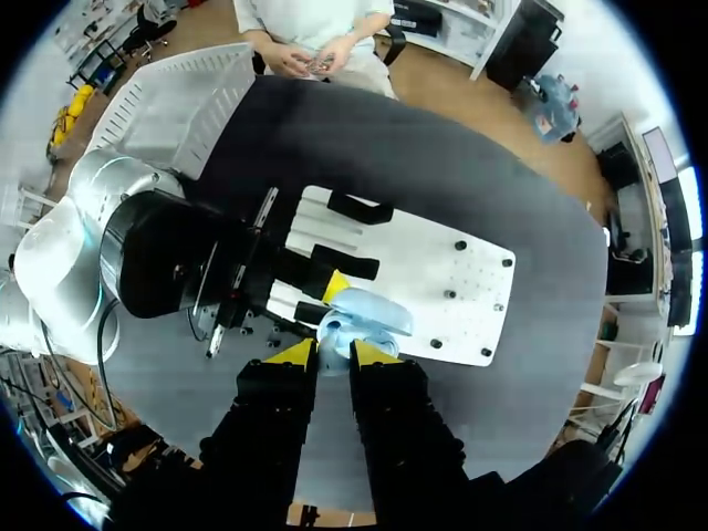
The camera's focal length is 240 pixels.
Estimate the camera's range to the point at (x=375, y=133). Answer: Around 11.2 in.
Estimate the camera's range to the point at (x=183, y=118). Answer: Around 9.0 in.
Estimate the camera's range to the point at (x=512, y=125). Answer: Around 44.3 in.
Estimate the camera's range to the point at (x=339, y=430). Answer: Around 9.5 in.
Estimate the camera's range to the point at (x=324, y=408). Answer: Around 9.6 in.
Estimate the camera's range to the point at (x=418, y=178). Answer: Around 11.0 in.
